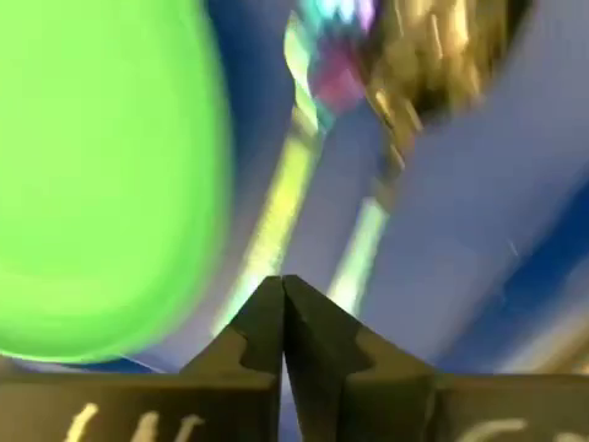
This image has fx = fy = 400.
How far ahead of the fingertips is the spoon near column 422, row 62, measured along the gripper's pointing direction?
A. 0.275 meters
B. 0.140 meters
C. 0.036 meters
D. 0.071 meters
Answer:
C.
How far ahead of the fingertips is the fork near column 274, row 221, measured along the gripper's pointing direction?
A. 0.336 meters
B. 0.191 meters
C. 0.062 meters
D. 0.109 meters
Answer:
C.
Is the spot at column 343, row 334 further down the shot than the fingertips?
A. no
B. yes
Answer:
B.
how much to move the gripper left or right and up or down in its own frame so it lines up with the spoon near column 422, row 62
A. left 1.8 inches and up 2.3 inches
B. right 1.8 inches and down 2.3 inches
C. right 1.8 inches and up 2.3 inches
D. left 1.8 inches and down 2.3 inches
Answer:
C.
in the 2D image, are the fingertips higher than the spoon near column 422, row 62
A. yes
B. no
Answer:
B.
